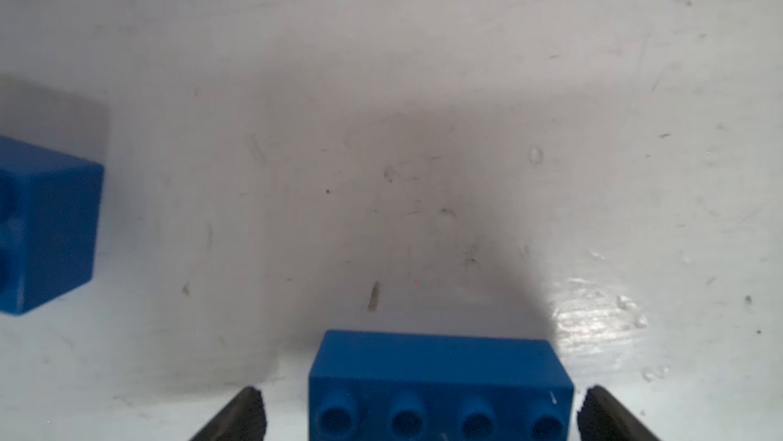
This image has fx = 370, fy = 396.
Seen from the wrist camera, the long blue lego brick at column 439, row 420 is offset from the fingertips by 5 millimeters to the right.
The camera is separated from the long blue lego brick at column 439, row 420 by 87 millimeters.
